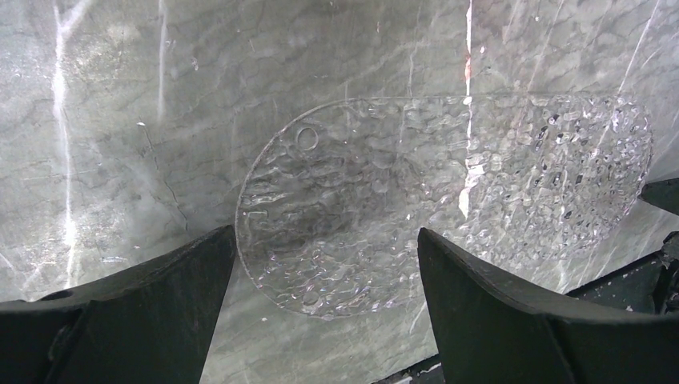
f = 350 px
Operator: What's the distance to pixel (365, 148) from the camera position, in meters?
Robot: The depth is 0.163 meters.
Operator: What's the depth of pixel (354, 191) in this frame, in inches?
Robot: 6.6 inches from the camera.
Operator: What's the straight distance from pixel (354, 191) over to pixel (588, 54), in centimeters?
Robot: Approximately 16.1 centimeters.
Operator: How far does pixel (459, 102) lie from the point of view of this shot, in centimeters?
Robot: Roughly 17.5 centimeters.
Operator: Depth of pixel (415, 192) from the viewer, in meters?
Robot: The camera is 0.183 meters from pixel (415, 192).
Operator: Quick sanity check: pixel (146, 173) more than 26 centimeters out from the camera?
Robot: no
